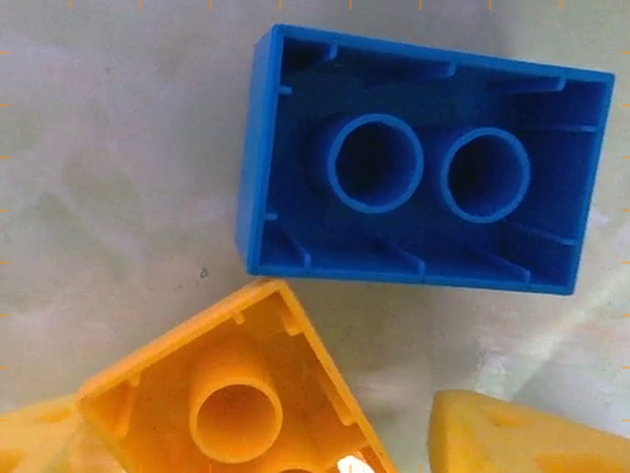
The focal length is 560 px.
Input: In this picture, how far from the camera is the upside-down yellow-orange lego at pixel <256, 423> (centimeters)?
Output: About 8.3 cm
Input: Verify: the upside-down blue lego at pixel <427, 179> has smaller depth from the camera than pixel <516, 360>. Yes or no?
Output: Yes
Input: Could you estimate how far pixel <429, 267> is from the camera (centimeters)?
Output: About 8.4 cm
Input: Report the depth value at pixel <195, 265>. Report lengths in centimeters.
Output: About 9.4 cm
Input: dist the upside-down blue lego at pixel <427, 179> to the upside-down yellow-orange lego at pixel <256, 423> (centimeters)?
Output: About 4.4 cm
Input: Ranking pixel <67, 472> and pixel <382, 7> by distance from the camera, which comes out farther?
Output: Pixel <382, 7>
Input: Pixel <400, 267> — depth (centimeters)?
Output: About 8.1 cm
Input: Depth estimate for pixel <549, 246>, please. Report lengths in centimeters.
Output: About 8.6 cm
